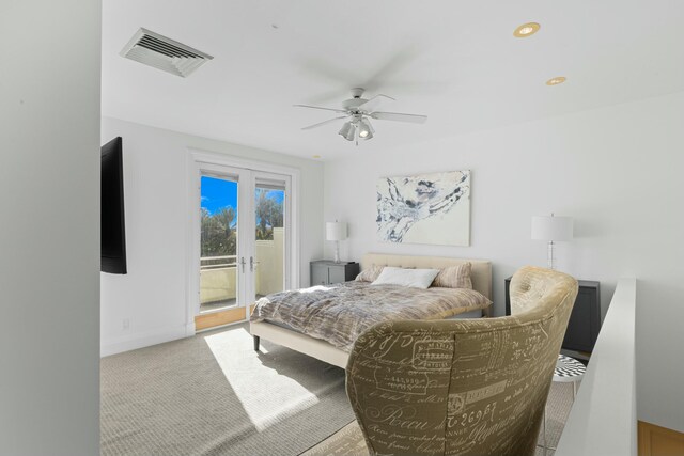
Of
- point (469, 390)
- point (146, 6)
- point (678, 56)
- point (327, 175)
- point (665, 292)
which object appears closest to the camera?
point (469, 390)

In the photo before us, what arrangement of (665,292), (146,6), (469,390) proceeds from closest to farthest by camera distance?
(469,390)
(146,6)
(665,292)

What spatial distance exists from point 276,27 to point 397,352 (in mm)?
2071

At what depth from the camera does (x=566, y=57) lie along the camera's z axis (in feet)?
7.73

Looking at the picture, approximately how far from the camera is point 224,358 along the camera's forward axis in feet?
11.8

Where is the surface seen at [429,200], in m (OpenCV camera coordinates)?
(1.22, -0.39, 4.69)

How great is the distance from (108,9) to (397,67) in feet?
5.98

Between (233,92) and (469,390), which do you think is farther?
(233,92)

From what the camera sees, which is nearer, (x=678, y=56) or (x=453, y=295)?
(x=678, y=56)

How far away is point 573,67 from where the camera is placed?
2.52 metres

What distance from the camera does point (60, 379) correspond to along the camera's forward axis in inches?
24.7

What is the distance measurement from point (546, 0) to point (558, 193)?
2.41 m

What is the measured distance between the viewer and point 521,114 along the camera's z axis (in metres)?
3.62

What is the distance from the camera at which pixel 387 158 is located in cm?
521

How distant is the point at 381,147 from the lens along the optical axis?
5.14 meters

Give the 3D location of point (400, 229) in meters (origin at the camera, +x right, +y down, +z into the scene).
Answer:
(0.87, 0.02, 5.00)

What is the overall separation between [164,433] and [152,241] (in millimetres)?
2341

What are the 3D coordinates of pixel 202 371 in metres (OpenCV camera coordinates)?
(-1.36, 1.40, 3.29)

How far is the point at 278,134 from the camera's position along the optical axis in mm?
4258

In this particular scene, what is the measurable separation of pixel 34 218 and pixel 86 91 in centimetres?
27

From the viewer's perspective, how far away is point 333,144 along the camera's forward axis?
4812 millimetres

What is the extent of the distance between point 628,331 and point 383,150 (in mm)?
4127

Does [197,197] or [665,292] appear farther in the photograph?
[197,197]
